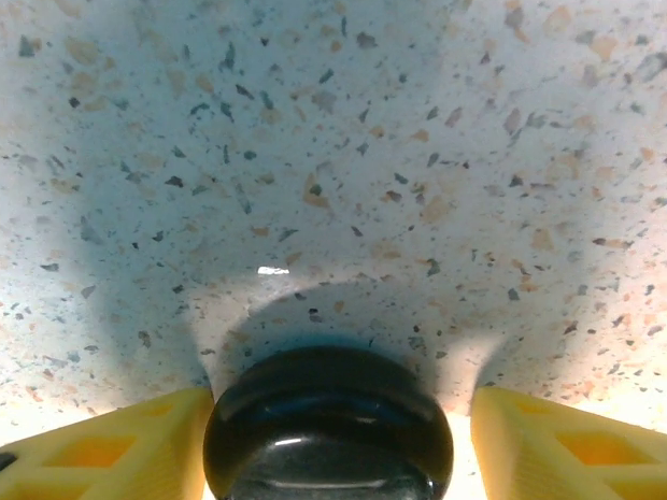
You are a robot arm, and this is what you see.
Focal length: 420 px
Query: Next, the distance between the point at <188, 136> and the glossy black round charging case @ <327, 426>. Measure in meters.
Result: approximately 0.053 m
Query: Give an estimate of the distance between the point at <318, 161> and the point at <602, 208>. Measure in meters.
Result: approximately 0.049 m
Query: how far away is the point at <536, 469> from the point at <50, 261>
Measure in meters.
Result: approximately 0.090 m
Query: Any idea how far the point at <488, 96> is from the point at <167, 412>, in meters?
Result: approximately 0.078 m
